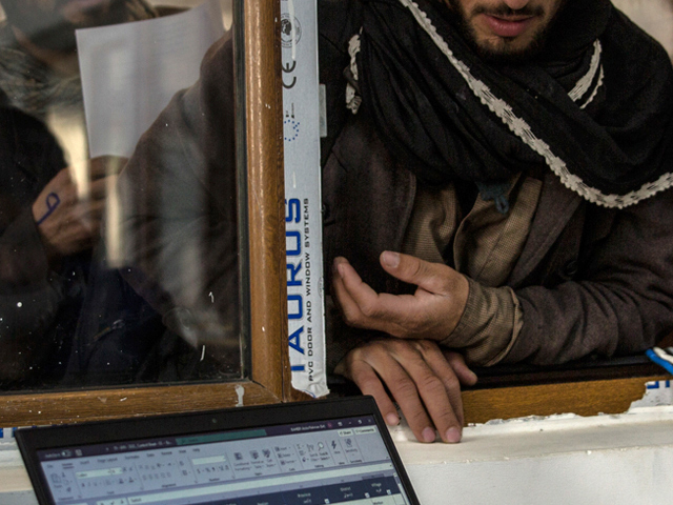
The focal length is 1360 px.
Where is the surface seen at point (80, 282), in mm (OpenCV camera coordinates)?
(-280, 33, 1506)

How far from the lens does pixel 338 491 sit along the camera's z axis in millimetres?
1141

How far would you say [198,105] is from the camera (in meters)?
1.52

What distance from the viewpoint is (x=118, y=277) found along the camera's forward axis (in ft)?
4.98

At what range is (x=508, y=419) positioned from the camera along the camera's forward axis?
5.30ft

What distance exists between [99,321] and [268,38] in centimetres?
36

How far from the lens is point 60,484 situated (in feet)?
3.31

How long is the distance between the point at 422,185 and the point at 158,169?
0.39m

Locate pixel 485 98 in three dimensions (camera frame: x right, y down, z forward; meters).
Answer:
(0.19, -0.19, 1.72)

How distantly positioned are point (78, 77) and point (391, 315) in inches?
17.6

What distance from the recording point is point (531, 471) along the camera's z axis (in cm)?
141

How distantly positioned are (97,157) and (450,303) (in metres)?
0.44

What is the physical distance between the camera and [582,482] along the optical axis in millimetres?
1436

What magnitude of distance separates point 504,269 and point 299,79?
0.44m

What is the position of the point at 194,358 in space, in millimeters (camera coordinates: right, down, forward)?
(-154, 115, 1492)

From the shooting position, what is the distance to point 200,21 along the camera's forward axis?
153cm

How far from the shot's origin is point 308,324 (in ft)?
4.90
